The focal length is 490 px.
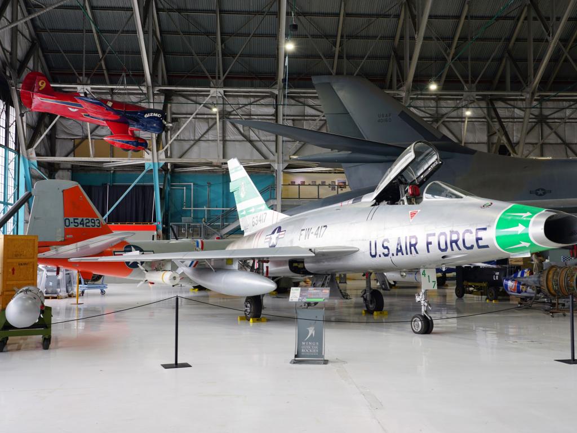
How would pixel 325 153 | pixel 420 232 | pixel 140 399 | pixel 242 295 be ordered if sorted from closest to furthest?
pixel 140 399, pixel 420 232, pixel 242 295, pixel 325 153

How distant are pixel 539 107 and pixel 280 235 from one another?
21.8 m

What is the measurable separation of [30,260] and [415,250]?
5694mm

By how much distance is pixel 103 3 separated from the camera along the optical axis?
21203mm

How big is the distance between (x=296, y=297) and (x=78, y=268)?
7.95m

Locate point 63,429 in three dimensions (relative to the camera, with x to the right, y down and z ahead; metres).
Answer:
(-1.49, 1.41, 3.25)

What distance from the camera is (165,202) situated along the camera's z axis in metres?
29.9

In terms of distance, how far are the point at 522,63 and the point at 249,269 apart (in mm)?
20970

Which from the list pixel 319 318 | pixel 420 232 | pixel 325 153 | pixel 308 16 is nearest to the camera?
pixel 319 318

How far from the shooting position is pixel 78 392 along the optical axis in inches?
165

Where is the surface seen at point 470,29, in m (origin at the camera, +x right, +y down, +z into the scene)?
(7.83, -8.02, 21.06)

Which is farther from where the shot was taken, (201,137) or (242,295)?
(201,137)

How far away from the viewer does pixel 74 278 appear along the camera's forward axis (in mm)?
15953

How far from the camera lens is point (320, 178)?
100ft

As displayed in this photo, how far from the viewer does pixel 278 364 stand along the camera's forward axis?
17.8ft

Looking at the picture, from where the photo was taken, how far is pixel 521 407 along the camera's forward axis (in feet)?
12.3

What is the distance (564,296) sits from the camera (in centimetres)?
1027

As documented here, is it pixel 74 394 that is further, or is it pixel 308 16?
pixel 308 16

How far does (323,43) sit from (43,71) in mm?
13784

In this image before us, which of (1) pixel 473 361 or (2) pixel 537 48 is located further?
(2) pixel 537 48

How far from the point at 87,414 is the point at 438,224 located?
16.3 feet

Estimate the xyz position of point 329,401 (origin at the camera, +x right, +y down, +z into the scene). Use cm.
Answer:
(33, 148, 394)

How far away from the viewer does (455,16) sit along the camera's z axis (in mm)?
21609
